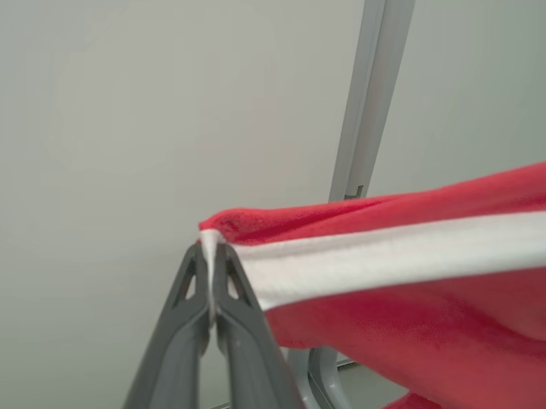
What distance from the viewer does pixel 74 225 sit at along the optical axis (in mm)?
319

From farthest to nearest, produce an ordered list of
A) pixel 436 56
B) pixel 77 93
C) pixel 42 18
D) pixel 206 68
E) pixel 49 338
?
pixel 436 56, pixel 49 338, pixel 206 68, pixel 77 93, pixel 42 18

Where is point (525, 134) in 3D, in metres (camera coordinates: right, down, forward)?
(0.372, -0.104, 0.562)

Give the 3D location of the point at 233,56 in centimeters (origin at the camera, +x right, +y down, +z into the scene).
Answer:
(-3.6, -13.7, 31.6)

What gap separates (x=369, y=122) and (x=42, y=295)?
1.402 ft

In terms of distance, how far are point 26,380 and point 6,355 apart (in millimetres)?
53

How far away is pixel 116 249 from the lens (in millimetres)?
353

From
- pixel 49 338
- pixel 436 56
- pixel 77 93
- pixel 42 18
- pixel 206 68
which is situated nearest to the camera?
pixel 42 18

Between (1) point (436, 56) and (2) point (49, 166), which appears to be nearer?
(2) point (49, 166)

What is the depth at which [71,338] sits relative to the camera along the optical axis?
1.249 ft

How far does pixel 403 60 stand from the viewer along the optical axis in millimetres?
418

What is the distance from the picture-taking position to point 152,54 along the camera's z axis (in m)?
0.28

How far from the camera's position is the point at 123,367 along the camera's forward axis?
1.450 ft

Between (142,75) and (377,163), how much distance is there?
32.1 cm

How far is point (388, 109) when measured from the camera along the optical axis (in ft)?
1.46

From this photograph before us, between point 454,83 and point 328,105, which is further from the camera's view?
point 454,83

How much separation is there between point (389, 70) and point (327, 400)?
1.783 feet

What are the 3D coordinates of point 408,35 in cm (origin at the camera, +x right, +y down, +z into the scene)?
(14.8, -18.8, 40.4)

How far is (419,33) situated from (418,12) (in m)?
0.02

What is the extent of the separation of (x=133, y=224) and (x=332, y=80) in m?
0.26

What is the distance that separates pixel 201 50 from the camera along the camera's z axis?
300 mm

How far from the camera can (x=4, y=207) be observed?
27.9 cm

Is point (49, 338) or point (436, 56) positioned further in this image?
point (436, 56)
